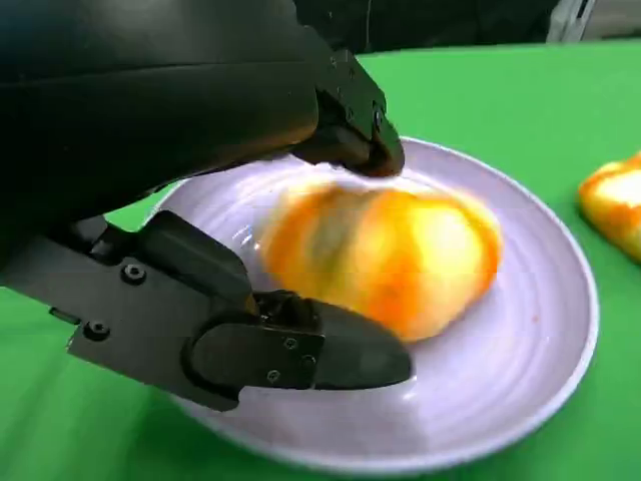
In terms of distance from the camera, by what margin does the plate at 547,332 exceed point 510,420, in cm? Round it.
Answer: 3cm
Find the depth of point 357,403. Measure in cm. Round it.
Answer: 15cm
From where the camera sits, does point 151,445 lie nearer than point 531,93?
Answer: yes
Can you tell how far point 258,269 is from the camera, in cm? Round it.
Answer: 20cm
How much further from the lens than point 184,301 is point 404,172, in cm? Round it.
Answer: 16cm
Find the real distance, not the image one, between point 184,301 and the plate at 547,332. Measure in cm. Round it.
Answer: 14cm
